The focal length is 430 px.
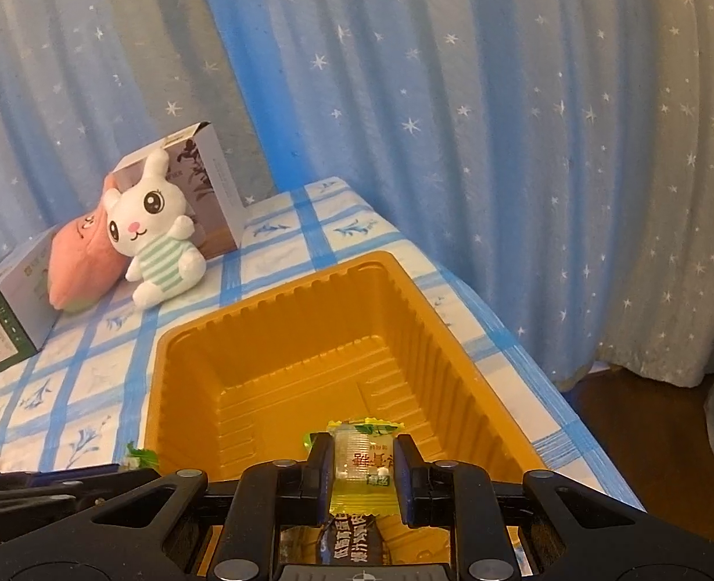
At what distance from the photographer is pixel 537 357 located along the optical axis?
3.483 feet

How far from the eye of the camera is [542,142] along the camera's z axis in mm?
766

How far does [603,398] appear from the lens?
43.59 inches

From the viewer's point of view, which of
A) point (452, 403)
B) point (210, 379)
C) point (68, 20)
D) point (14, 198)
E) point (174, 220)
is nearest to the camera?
point (452, 403)

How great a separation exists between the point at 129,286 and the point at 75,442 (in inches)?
12.72

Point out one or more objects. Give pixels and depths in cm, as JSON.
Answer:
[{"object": "yellow-green wrapped snack", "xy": [362, 461], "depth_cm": 12.7}, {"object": "dark-wrapped snack", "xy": [358, 540], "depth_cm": 21.3}]

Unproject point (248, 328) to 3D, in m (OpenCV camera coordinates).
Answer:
(-0.093, 0.032, 0.367)

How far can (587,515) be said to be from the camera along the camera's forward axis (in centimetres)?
7.0

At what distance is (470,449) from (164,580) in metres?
0.211

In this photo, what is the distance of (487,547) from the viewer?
0.059 m

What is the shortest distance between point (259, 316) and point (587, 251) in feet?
2.668

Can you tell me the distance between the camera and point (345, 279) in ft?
1.227

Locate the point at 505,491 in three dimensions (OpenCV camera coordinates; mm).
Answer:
(33, 44, 85)

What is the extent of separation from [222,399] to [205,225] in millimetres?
308

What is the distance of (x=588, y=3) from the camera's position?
0.600m

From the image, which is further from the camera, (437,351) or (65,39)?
(65,39)

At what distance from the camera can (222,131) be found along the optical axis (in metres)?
0.721
